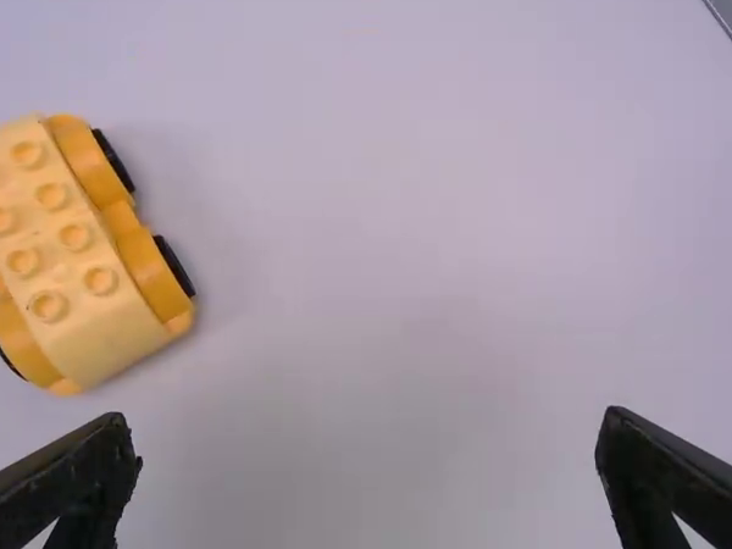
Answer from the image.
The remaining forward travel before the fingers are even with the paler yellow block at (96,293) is 2.3 inches.
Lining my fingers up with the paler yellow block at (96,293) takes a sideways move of 3.3 inches left.
